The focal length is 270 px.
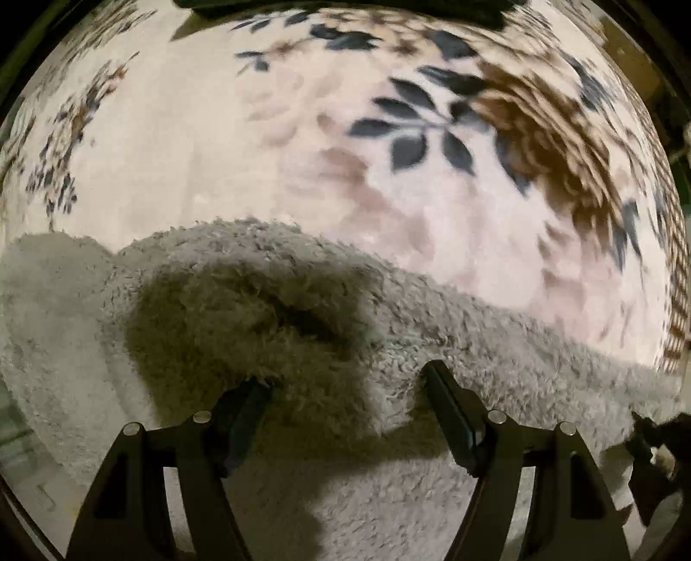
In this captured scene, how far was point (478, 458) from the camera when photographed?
0.191ft

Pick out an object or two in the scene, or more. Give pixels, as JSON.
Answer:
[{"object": "pale cream rug", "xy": [182, 143]}]

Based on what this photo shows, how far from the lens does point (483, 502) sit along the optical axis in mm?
38
